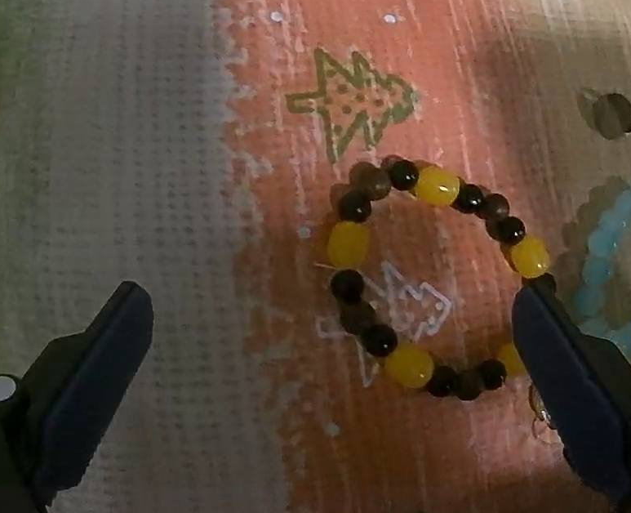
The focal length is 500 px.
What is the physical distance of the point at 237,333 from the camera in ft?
0.47

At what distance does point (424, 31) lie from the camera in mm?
164

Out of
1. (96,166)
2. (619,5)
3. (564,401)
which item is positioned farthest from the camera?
(619,5)

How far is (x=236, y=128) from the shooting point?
150 millimetres

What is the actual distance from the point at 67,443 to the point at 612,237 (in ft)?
0.61

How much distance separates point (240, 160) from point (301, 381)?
0.07 m

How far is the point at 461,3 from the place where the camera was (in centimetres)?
16.7

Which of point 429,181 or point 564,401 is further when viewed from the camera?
point 429,181

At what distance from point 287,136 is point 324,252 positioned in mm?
38

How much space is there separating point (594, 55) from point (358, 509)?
0.643 ft

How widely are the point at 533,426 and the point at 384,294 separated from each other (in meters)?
0.07

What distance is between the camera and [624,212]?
0.563 feet

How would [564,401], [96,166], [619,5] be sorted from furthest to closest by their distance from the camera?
[619,5] > [96,166] > [564,401]

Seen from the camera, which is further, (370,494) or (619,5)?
(619,5)

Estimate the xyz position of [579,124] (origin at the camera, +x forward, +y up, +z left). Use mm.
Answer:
(172, 48, -104)

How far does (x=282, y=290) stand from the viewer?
0.483 ft

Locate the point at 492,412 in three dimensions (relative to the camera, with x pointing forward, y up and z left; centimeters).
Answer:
(15.4, -5.4, -5.7)

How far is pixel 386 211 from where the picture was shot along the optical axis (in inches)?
6.14

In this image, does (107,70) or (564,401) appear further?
(107,70)

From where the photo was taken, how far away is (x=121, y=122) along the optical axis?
143mm

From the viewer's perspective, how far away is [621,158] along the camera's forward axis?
0.17m

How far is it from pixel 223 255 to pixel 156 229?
0.02 m

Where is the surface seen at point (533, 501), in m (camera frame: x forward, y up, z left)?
(0.155, -0.092, -0.076)
